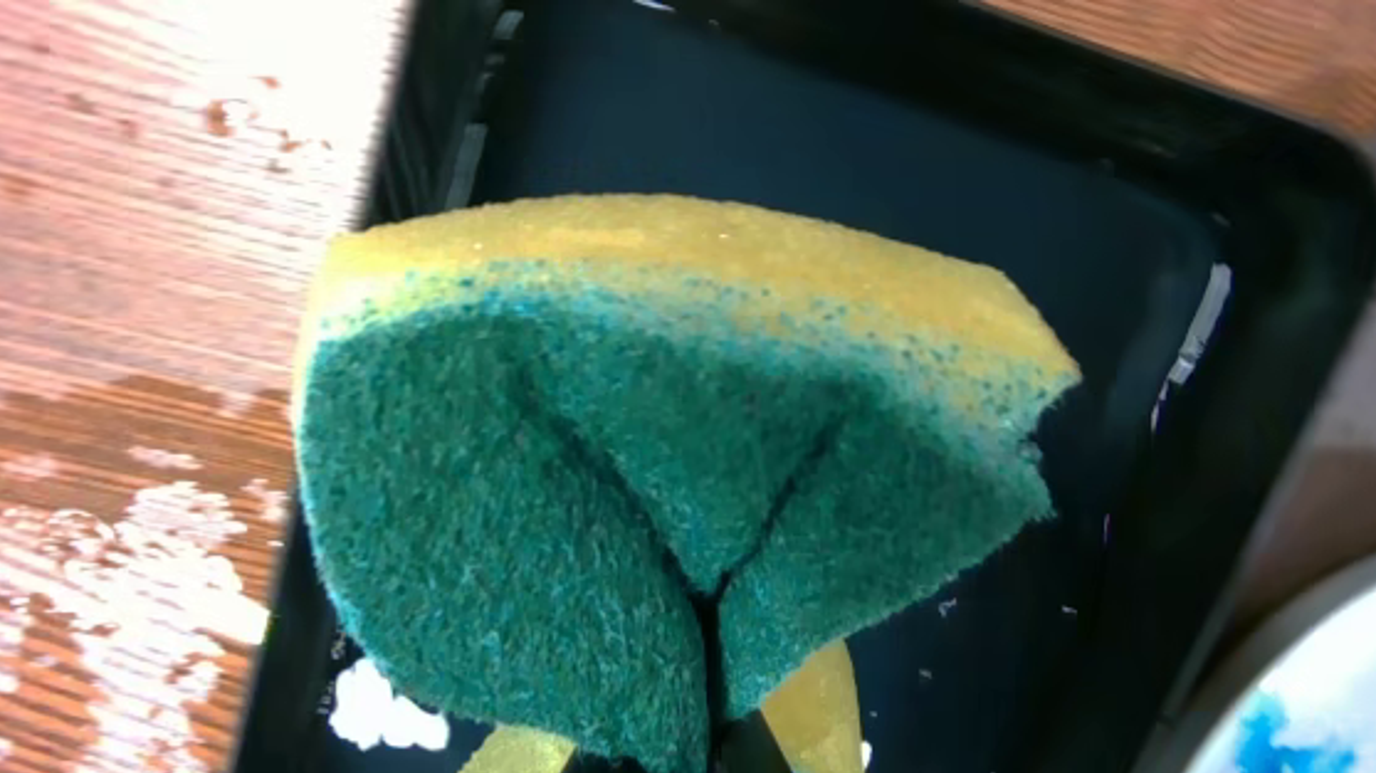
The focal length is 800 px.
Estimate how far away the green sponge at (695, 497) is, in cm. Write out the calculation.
Real size ≈ 6.3 cm
Edge pixels: (298, 413), (982, 558)
Size in the image = √((982 − 298)² + (558 − 413)²) = 699 px
Depth = focal length × real size / size in the image = 800 × 6.3 / 699 = 7.2 cm
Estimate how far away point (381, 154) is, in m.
0.149
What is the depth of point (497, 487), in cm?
7.1
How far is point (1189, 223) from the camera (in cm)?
17.8
